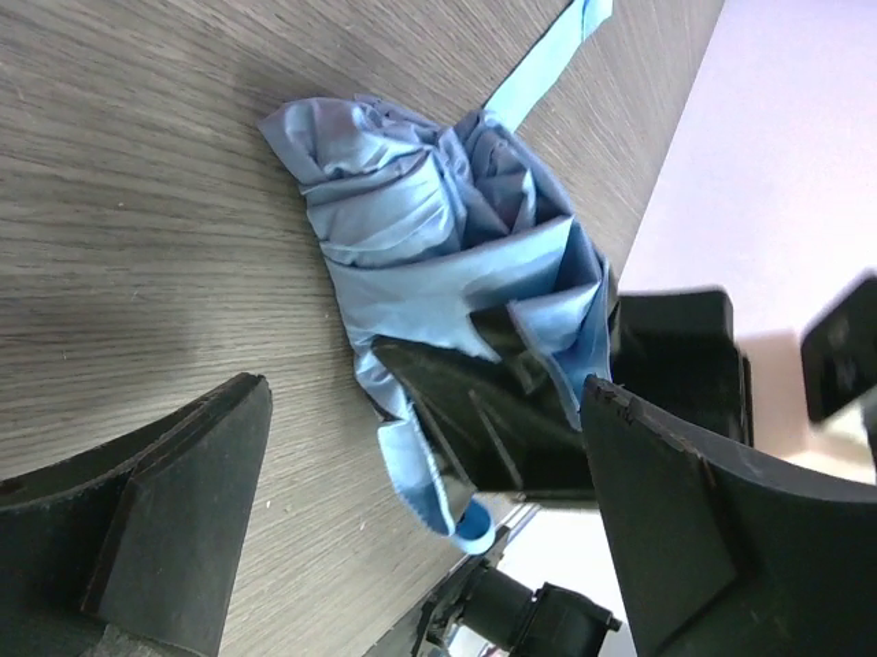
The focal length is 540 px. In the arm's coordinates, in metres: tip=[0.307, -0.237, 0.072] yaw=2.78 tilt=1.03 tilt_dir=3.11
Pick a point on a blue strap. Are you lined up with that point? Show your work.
Blue strap: pixel (528, 82)
Where the gripper would land, going straight down: (269, 330)
Error right in the picture: about 0.179 m
Error up in the picture: about 0.050 m
Picture right, in the arm's axes = (cos(yaw), sin(yaw)) = (cos(2.78), sin(2.78)) = (-0.935, 0.354)
Picture up, in the arm's axes = (-sin(yaw), cos(yaw)) = (-0.354, -0.935)
Move = error right * picture right + error up * picture up = 0.179 * (-0.935, 0.354) + 0.050 * (-0.354, -0.935) = (-0.185, 0.017) m
Target = tip + move = (0.307, -0.237) + (-0.185, 0.017) = (0.122, -0.220) m
Length of the move = sqrt((-0.185)^2 + 0.017^2) = 0.186 m
Lined up (within 0.02 m)? 0.186 >= 0.02, so no
